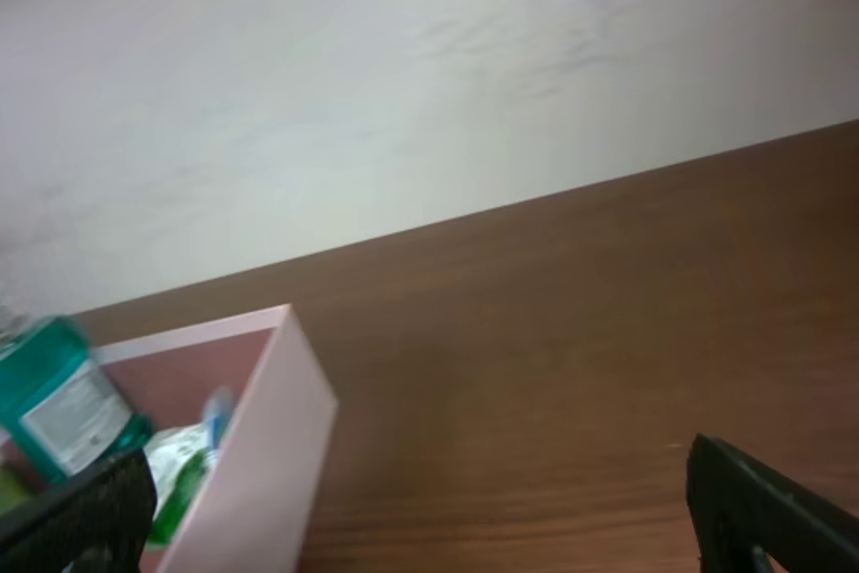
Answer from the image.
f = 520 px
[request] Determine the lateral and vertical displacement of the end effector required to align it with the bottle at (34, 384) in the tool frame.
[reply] The sideways and vertical offset from the gripper's axis to the bottle at (34, 384) is 23.3 cm to the left and 12.1 cm down.
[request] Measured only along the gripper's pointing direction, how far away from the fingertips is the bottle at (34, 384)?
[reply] The gripper's remaining advance to be level with the bottle at (34, 384) is 19.6 cm.
